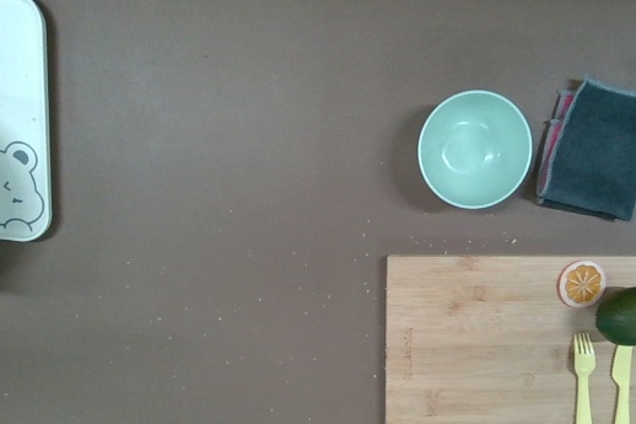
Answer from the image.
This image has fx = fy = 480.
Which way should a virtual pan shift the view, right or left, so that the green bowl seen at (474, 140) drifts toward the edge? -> left
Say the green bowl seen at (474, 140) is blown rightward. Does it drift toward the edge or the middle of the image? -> the edge
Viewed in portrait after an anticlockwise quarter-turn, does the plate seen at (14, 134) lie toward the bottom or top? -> bottom
